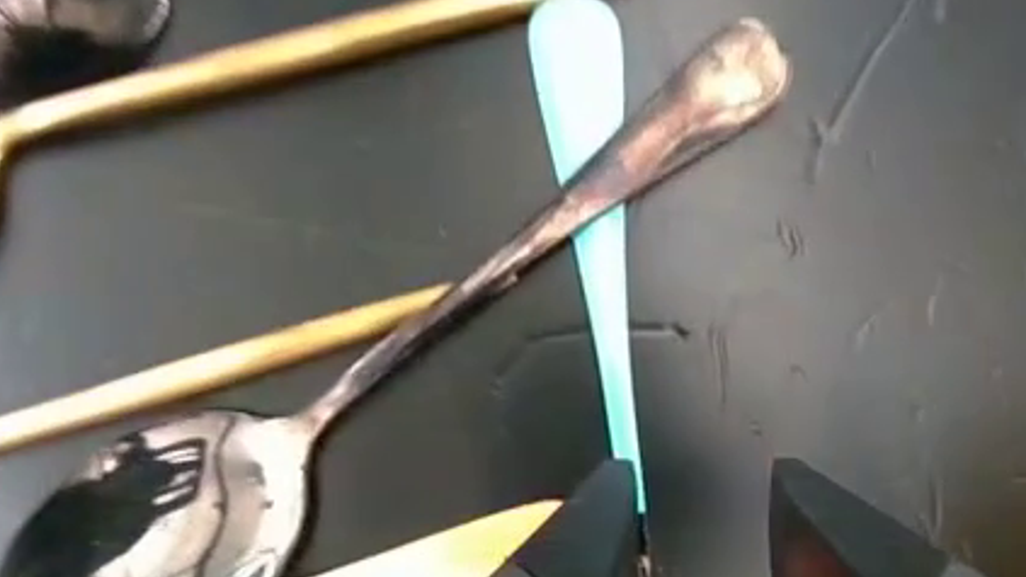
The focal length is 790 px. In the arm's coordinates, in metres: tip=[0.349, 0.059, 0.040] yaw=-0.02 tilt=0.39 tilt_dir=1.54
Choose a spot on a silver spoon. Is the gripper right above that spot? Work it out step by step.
Silver spoon: pixel (333, 408)
Spot straight below the gripper: (673, 484)
Offset right in the picture ≈ -0.064 m
Offset up in the picture ≈ 0.014 m
Picture right, in the arm's axes = (cos(yaw), sin(yaw)) = (cos(-0.02), sin(-0.02)) = (1.000, -0.020)
Picture up, in the arm's axes = (-sin(yaw), cos(yaw)) = (0.020, 1.000)
Move = offset right × picture right + offset up × picture up = -0.064 × (1.000, -0.020) + 0.014 × (0.020, 1.000) = (-0.064, 0.015) m
Target = tip + move = (0.349, 0.059) + (-0.064, 0.015) = (0.285, 0.074) m
Distance to move = √((-0.064)² + 0.015²) = 0.066 m
Lined up (within 0.02 m)? 0.066 ≥ 0.02, so no
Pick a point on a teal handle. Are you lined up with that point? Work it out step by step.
Teal handle: pixel (600, 263)
Spot straight below the gripper: (673, 484)
Offset right in the picture ≈ -0.015 m
Offset up in the picture ≈ 0.042 m
Picture right, in the arm's axes = (cos(yaw), sin(yaw)) = (cos(-0.02), sin(-0.02)) = (1.000, -0.020)
Picture up, in the arm's axes = (-sin(yaw), cos(yaw)) = (0.020, 1.000)
Move = offset right × picture right + offset up × picture up = -0.015 × (1.000, -0.020) + 0.042 × (0.020, 1.000) = (-0.014, 0.042) m
Target = tip + move = (0.349, 0.059) + (-0.014, 0.042) = (0.335, 0.101) m
Distance to move = √((-0.014)² + 0.042²) = 0.044 m
Lined up (within 0.02 m)? 0.044 ≥ 0.02, so no
